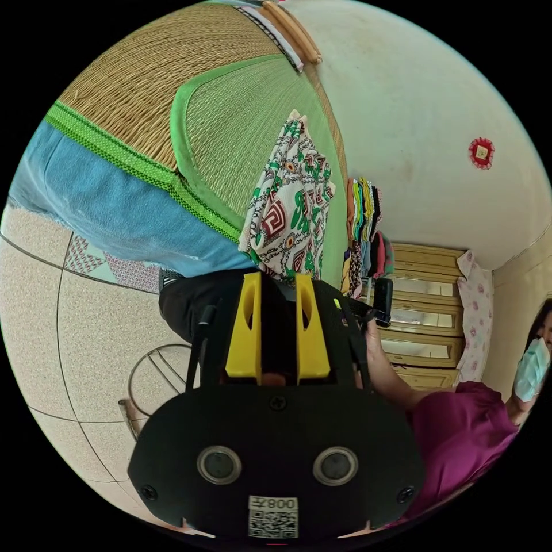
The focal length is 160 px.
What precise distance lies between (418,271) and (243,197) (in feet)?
8.794

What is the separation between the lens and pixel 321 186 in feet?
1.547

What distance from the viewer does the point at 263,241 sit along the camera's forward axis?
7.90 inches

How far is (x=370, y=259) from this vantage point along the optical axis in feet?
5.796

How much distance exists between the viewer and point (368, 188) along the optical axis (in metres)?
1.173

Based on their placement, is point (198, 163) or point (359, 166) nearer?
point (198, 163)

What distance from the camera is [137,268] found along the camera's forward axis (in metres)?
0.580

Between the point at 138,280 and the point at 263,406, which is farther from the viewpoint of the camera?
the point at 138,280

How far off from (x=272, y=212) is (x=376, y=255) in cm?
194.6

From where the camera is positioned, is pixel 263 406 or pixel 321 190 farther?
pixel 321 190

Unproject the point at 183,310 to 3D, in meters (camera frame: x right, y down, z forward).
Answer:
(-0.182, 0.058, 0.272)

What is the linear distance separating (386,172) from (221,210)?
1697 mm

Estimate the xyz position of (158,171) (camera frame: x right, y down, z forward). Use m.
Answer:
(-0.104, -0.093, 0.096)

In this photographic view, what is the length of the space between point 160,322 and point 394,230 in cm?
274.0

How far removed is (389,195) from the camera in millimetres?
1364

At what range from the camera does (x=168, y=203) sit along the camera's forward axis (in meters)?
0.127

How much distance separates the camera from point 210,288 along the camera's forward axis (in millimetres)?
265

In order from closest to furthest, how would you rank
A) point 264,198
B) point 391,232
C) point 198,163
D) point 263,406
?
point 263,406 → point 198,163 → point 264,198 → point 391,232

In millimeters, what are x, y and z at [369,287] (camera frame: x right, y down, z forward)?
(1310, 119, 2127)

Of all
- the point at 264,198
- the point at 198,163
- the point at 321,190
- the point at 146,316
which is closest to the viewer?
the point at 198,163

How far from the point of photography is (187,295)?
279 mm

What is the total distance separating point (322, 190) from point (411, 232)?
2.200m

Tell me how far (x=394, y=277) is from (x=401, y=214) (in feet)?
3.085
